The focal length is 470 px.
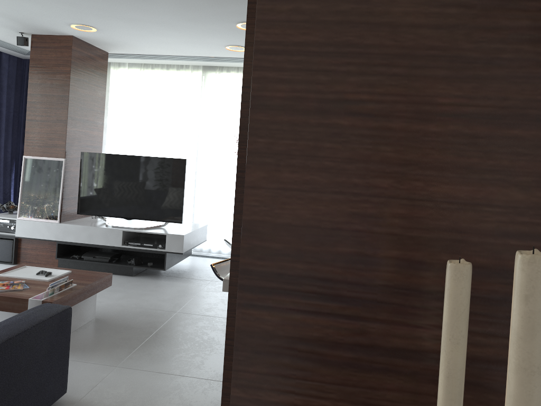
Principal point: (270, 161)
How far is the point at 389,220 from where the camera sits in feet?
1.56

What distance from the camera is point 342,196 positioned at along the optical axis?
1.58 ft

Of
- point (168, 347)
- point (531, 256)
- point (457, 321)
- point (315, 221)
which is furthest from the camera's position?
point (168, 347)

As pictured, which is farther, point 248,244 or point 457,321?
point 248,244

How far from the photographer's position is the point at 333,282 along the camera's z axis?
1.58 ft

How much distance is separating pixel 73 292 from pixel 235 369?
3.11 meters

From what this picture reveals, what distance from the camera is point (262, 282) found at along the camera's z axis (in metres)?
0.49

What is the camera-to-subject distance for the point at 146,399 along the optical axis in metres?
2.54

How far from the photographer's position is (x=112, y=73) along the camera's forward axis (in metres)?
6.59

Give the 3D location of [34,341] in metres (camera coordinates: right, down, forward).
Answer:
(-1.10, 0.84, 2.19)

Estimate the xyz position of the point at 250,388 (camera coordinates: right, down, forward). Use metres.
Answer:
(-0.02, 0.24, 0.49)

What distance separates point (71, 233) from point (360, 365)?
510 cm

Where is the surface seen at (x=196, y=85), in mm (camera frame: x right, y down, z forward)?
(-1017, -1040, 6440)

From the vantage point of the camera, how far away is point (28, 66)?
671 centimetres

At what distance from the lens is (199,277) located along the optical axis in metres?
5.14

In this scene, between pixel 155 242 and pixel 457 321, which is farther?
pixel 155 242

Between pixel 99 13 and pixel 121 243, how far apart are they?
2.32m

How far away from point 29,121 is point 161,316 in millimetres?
2799

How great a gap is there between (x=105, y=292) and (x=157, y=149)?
2.56m

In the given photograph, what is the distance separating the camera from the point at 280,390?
1.61 feet

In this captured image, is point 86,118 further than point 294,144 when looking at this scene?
Yes

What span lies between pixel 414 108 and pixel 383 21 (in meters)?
0.09

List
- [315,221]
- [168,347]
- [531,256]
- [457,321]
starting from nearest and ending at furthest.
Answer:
[531,256], [457,321], [315,221], [168,347]
